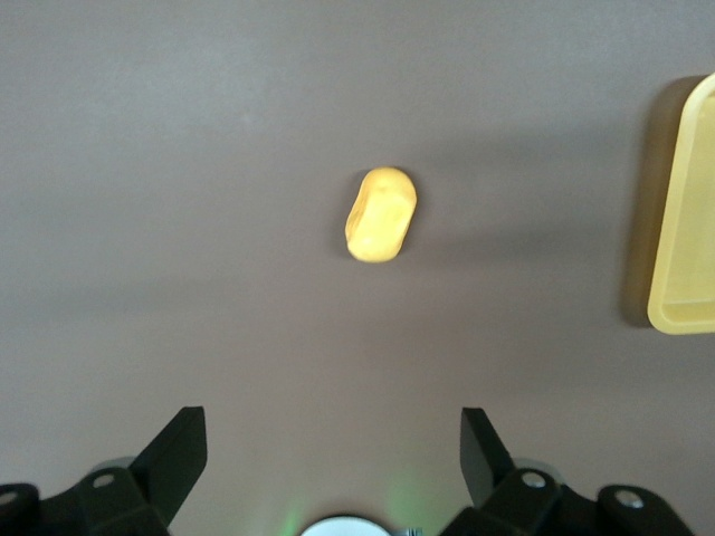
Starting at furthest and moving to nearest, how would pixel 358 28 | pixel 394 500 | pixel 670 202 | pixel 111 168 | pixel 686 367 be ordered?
pixel 394 500 > pixel 686 367 > pixel 111 168 > pixel 670 202 > pixel 358 28

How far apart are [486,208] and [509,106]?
0.327ft

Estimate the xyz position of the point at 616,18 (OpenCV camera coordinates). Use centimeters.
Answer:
(22.7, -22.6, 38.1)

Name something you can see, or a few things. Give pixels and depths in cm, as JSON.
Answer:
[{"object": "tray", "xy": [684, 223], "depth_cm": 44.4}, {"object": "potato", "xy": [380, 213], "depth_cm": 41.7}]

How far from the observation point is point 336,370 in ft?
1.717

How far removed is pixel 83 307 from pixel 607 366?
0.621 m

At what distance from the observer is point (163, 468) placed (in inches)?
4.70

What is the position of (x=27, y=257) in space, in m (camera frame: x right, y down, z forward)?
(-0.375, -0.017, 0.483)

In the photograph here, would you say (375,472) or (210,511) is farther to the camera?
(210,511)

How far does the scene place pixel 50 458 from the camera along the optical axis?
59.0cm

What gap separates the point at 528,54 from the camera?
0.394m

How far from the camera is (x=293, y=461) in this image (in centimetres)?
57.8

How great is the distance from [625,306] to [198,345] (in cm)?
49.4

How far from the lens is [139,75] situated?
16.14 inches

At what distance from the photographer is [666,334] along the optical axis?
19.36 inches

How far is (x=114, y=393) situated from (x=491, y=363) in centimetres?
47.1

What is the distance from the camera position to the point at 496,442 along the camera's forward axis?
0.409 ft

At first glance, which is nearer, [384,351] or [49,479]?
[384,351]
